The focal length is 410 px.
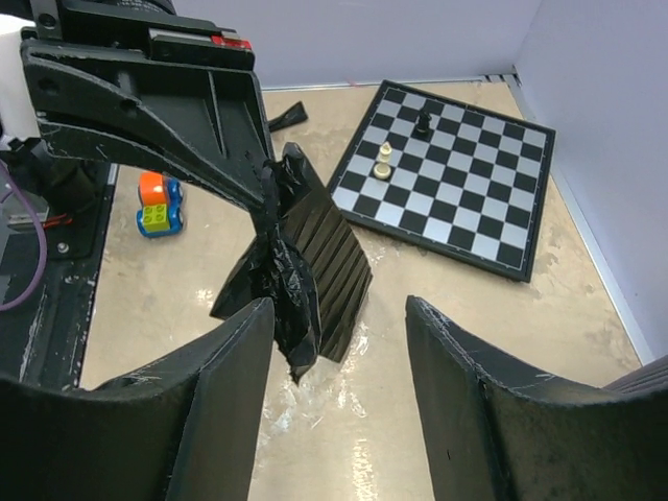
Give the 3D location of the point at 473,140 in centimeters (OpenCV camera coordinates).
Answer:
(21.8, -19.4, 68.2)

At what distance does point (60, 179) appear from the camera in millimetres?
513

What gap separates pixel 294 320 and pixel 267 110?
0.63 m

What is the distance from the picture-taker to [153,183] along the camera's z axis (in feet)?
1.87

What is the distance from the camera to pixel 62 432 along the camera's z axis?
43mm

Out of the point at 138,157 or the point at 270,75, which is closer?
the point at 138,157

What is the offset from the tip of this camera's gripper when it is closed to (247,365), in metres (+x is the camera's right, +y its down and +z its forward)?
(-0.024, 0.012, -0.039)

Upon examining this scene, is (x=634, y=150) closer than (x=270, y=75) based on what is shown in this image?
Yes

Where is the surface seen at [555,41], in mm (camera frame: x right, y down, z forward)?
(368, -372, 700)

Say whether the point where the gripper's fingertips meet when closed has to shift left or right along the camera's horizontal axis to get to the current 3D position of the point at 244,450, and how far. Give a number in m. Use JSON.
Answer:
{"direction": "left", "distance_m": 0.024}

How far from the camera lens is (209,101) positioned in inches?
8.23

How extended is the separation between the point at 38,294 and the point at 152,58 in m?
0.48

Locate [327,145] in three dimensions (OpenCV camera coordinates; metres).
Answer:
(-0.025, -0.186, 0.688)

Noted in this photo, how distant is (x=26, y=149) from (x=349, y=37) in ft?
1.78

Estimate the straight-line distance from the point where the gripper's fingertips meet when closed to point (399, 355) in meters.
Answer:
0.39

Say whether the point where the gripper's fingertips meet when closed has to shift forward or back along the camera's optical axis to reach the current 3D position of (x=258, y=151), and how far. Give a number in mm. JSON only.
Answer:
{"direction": "forward", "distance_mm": 57}

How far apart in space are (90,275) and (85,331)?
81 millimetres

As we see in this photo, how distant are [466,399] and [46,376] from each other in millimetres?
565

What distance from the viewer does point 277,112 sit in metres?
0.72

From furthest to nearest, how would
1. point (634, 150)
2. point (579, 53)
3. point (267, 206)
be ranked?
point (579, 53)
point (634, 150)
point (267, 206)

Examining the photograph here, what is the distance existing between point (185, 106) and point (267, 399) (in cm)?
37.3

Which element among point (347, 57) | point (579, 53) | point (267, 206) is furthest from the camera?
point (347, 57)

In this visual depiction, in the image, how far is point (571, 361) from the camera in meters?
0.52

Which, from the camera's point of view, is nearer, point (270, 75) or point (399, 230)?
point (399, 230)

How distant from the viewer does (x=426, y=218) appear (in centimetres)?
59.9

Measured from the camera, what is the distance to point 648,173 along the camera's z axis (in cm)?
53.9

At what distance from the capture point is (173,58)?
19.6 centimetres
